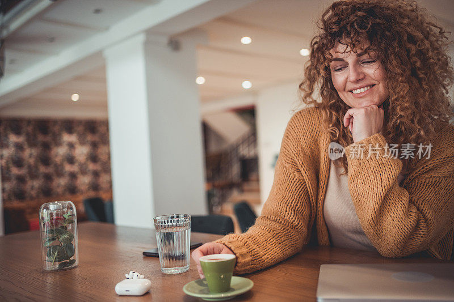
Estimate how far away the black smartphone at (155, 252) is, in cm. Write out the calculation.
Edge pixels: (142, 254), (201, 244)
True span across the line of sight ≈ 18.3 cm
Span in pixels = √((201 - 142)² + (254 - 244)²) = 60 px
Focal length ≈ 400 px
Depth = focal length × true span / span in pixels = 400 × 18.3 / 60 = 122.0 cm
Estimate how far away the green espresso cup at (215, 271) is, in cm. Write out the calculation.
Edge pixels: (217, 254), (217, 293)
True span across the line of sight ≈ 7.4 cm
Span in pixels = 293 - 254 = 39 px
Depth = focal length × true span / span in pixels = 400 × 7.4 / 39 = 75.9 cm
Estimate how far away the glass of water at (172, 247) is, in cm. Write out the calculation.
Edge pixels: (172, 214), (172, 274)
True span across the line of sight ≈ 14.8 cm
Span in pixels = 274 - 214 = 60 px
Depth = focal length × true span / span in pixels = 400 × 14.8 / 60 = 98.7 cm
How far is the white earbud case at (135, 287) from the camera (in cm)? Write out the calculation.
Edge pixels: (114, 287), (151, 287)
True span across the line of sight ≈ 7.6 cm
Span in pixels = 151 - 114 = 37 px
Depth = focal length × true span / span in pixels = 400 × 7.6 / 37 = 82.2 cm
